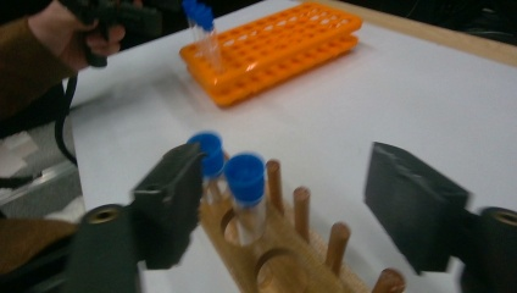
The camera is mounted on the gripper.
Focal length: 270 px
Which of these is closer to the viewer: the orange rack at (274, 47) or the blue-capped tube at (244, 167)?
the blue-capped tube
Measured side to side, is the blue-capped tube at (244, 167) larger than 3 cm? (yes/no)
no
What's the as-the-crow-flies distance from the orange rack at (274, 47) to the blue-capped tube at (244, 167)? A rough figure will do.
0.28 m
